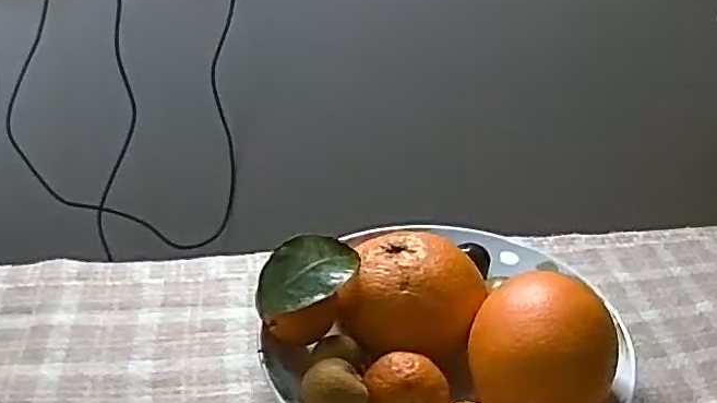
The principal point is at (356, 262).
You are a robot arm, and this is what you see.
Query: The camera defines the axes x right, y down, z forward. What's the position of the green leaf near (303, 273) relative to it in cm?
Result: -1.9, 0.7, 28.8
